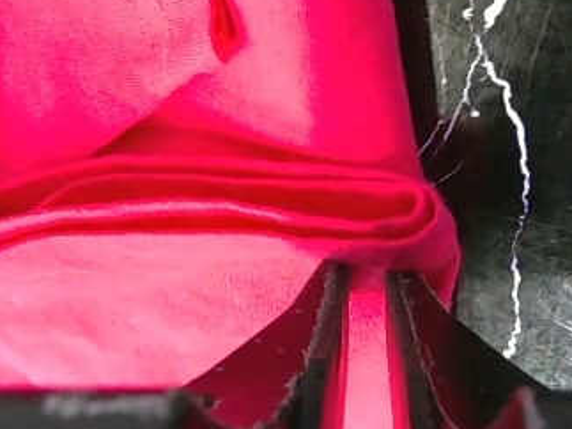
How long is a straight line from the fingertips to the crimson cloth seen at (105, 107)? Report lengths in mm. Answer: 66 mm
